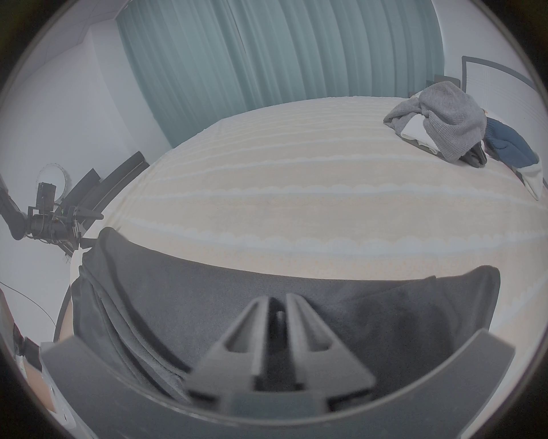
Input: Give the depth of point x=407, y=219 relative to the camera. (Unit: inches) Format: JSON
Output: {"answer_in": 4.3}
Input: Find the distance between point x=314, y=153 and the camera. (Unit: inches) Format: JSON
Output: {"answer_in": 9.0}
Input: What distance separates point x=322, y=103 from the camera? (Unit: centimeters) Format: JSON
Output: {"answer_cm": 59.5}
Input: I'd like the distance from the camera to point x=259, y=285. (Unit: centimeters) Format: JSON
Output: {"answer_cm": 10.3}
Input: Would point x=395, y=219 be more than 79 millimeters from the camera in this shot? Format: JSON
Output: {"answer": true}
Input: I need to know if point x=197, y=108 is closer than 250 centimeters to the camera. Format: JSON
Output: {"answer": true}
